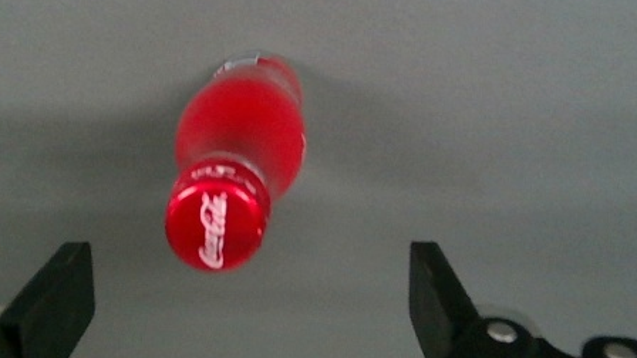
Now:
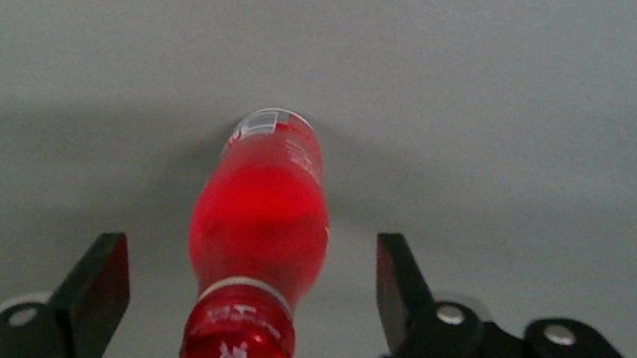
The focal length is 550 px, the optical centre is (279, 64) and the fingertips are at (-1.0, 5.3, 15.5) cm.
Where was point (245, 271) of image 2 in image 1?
[225, 148]
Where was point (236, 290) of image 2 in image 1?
[217, 158]
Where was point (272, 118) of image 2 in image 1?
[254, 55]
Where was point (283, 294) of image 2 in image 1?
[261, 173]
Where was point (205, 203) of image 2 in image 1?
[191, 111]
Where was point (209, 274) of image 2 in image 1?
[194, 156]
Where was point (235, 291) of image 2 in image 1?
[216, 159]
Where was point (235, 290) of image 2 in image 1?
[216, 158]
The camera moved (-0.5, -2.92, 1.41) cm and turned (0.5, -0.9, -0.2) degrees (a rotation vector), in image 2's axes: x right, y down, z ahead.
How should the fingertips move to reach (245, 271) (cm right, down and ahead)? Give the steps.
In image 1: (225, 148)
Lens distortion: small
Corrected for the turn = (225, 148) rotated by (-0.5, 0.9, 0.2) degrees = (233, 153)
Disparity in y = 153 - 271 = -118 px
Pixels from centre = 153 - 64 = 89 px
Depth = (focal length * move down - pixels from centre * move ahead) / disparity = (550 * (-2.92) - 89 * 1.41) / (-118) = (-1606 - 125.49) / (-118) = -1731.49 / (-118) = 14.7 cm
Right of the camera = (x - centre x) * depth / focal length = (245 - 279) * 14.7 / 550 = -0.9 cm
Down from the camera = (y - centre y) * depth / focal length = (271 - 64) * 14.7 / 550 = 5.5 cm
Offset = (right, down, depth) - fingertips = (-0.9, 5.5, 14.7) - (-1.0, 5.3, 15.5) = (0.1, 0.2, -0.8) cm
Is that point where the fingertips would close? yes
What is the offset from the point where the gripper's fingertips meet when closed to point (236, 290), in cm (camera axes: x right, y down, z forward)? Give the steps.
In image 1: (217, 158)
Lens distortion: small
Corrected for the turn = (217, 158) rotated by (-0.5, 0.9, 0.2) degrees = (225, 163)
Disparity in y = 163 - 290 = -127 px
Pixels from centre = 163 - 64 = 99 px
Depth = (focal length * move down - pixels from centre * move ahead) / disparity = (550 * (-2.92) - 99 * 1.41) / (-127) = (-1606 - 139.59) / (-127) = -1745.59 / (-127) = 13.7 cm
Right of the camera = (x - centre x) * depth / focal length = (236 - 279) * 13.7 / 550 = -1.1 cm
Down from the camera = (y - centre y) * depth / focal length = (290 - 64) * 13.7 / 550 = 5.6 cm
Offset = (right, down, depth) - fingertips = (-1.1, 5.6, 13.7) - (-1.0, 5.3, 15.5) = (-0.1, 0.3, -1.8) cm
Is that point where the fingertips would close? yes
